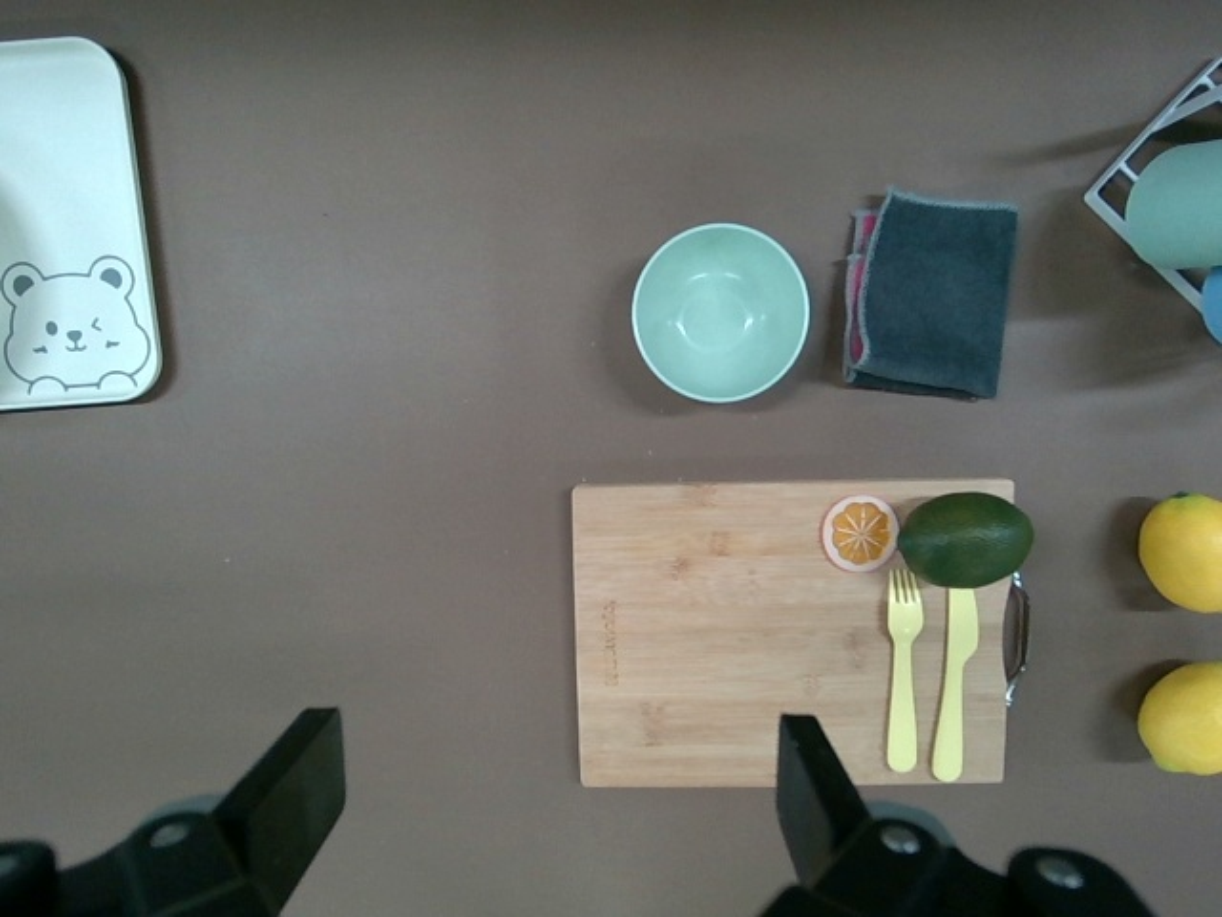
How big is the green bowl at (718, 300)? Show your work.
True size ≈ 12.1 cm
Edge pixels: (720, 224), (720, 402)
Size in the image = 402 - 224 = 178 px
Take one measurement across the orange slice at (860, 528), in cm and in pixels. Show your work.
True size ≈ 5.6 cm
Edge pixels: (860, 495), (860, 570)
Size in the image = 570 - 495 = 75 px
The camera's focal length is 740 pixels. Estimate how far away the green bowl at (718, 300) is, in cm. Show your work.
Depth = focal length · true size / size in the image = 740 · 12.1 / 178 = 50.3 cm
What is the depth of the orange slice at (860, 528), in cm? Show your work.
Depth = focal length · true size / size in the image = 740 · 5.6 / 75 = 55.3 cm
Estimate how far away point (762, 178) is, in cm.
54.3
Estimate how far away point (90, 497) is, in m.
0.586
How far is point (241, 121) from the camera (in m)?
0.552
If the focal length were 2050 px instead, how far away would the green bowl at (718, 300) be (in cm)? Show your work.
Depth = focal length · true size / size in the image = 2050 · 12.1 / 178 = 139.4 cm
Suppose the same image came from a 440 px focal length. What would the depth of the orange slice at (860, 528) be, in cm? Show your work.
Depth = focal length · true size / size in the image = 440 · 5.6 / 75 = 32.9 cm
